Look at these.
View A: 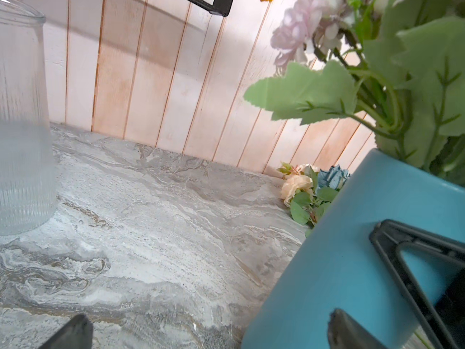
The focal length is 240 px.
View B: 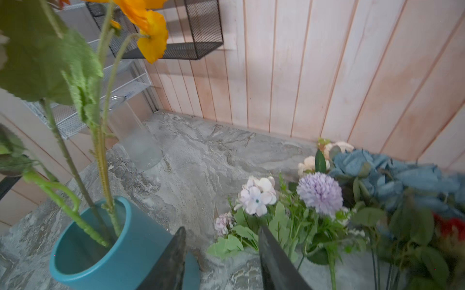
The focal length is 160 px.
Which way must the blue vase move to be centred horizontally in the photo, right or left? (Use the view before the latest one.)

Left

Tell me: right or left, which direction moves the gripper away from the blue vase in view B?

Right

